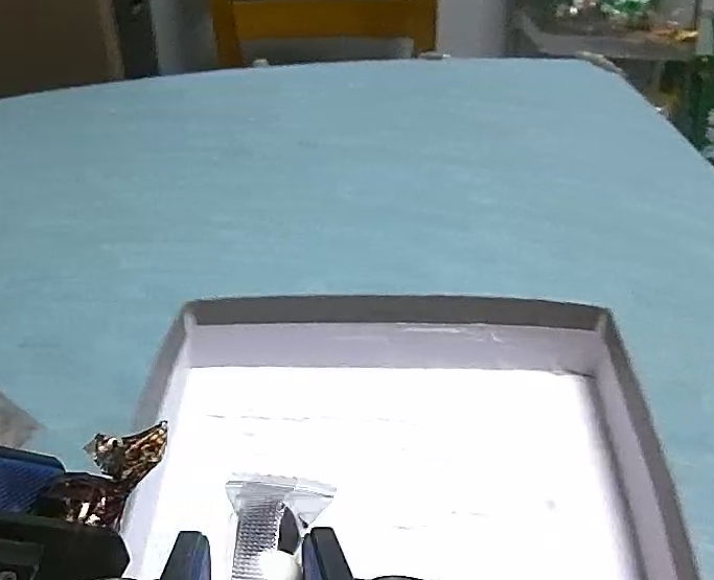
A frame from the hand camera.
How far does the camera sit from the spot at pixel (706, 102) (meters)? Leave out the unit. 1.505
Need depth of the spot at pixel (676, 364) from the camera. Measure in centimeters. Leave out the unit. 35.1
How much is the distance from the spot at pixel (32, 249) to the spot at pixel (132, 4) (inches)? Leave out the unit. 39.0
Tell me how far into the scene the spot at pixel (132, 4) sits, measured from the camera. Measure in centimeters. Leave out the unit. 128.6
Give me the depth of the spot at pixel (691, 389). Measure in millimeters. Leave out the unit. 337
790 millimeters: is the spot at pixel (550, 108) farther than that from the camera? no
